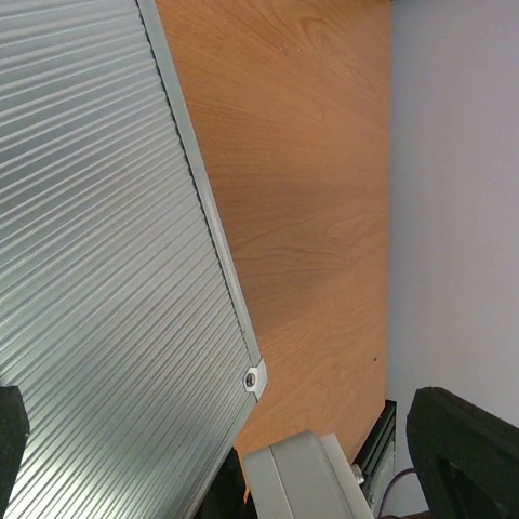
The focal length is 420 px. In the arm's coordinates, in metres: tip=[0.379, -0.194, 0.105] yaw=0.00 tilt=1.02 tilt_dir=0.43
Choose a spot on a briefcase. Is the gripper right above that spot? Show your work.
Briefcase: pixel (32, 216)
Spot straight below the gripper: (71, 372)
Gap right in the picture ≈ -0.009 m
Gap up in the picture ≈ 0.045 m
Picture right, in the arm's axes = (cos(yaw), sin(yaw)) = (cos(0.00), sin(0.00)) = (1.000, 0.000)
Picture up, in the arm's axes = (-sin(yaw), cos(yaw)) = (0.000, 1.000)
Move = gap right * picture right + gap up * picture up = -0.009 * (1.000, 0.000) + 0.045 * (0.000, 1.000) = (-0.009, 0.045) m
Target = tip + move = (0.379, -0.194) + (-0.009, 0.045) = (0.370, -0.149) m
Distance to move = sqrt((-0.009)^2 + 0.045^2) = 0.046 m
Lined up (within 0.02 m)? 0.046 >= 0.02, so no
